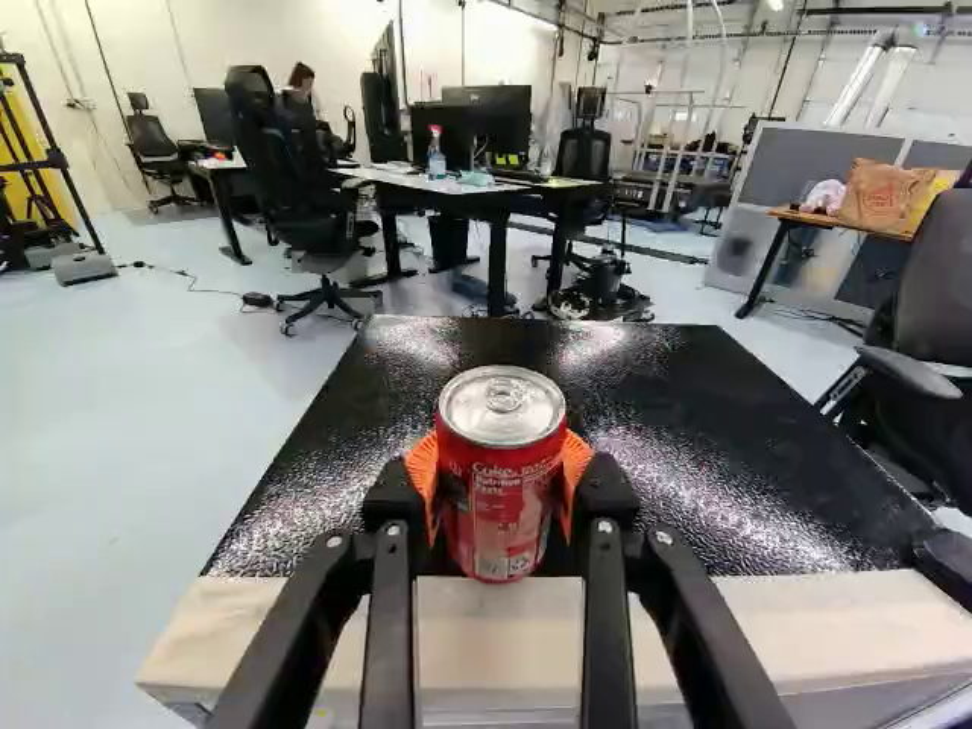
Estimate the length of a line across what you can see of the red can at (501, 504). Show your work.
True size ~ 11.0 cm
Opposite edges: (501, 366), (501, 580)
Size in pixels = 580 - 366 = 214 px
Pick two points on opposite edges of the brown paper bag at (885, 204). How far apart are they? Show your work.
True size ~ 31.7 cm
Opposite edges: (881, 229), (892, 166)
Size in pixels = sqrt((892 - 881)**2 + (229 - 166)**2) = 64 px
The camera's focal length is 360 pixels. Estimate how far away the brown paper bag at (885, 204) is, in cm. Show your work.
Distance from the camera = focal length * true size / size in pixels = 360 * 31.7 / 64 = 178.3 cm
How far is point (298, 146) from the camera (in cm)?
158.0
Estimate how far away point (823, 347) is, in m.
2.303
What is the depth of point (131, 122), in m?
4.063
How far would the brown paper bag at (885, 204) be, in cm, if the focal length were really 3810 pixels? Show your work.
Distance from the camera = focal length * true size / size in pixels = 3810 * 31.7 / 64 = 1887.1 cm
